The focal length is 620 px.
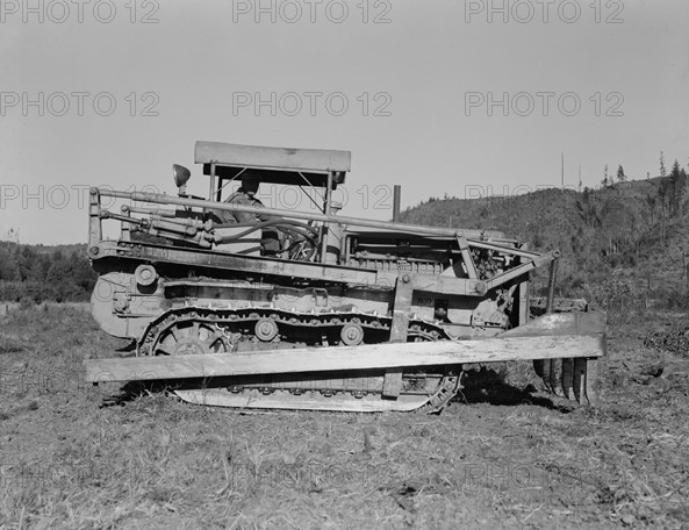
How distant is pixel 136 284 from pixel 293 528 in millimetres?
4401

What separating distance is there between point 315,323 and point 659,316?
1426 centimetres

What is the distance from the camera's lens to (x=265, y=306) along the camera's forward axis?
23.0 ft

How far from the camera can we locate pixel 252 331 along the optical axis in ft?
23.8

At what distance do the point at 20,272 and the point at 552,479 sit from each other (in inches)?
1435

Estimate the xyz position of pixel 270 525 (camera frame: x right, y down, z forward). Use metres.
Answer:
(-0.46, 1.61, 3.80)

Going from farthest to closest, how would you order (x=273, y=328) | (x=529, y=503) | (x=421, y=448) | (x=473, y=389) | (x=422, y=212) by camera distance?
1. (x=422, y=212)
2. (x=473, y=389)
3. (x=273, y=328)
4. (x=421, y=448)
5. (x=529, y=503)

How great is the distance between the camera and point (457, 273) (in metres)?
7.92

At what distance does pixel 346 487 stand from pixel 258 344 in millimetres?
2940

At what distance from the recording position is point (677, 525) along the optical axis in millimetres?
3931

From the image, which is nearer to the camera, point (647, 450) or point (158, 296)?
point (647, 450)

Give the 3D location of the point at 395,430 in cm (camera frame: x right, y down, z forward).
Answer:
(51, 165, 615)

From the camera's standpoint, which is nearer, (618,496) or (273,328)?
(618,496)

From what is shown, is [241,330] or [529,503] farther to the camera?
[241,330]

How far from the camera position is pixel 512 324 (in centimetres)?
792

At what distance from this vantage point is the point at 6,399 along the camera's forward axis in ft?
24.7

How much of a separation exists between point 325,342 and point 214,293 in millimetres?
1474

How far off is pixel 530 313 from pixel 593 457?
3068 millimetres

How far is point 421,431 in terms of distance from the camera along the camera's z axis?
607 cm

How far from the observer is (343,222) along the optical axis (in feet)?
23.3

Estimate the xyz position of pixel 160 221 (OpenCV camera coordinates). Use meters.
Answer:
(-2.19, -0.52, 7.39)

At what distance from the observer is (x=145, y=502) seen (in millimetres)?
4086

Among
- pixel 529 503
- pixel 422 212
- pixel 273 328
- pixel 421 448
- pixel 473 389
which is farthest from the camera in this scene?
pixel 422 212
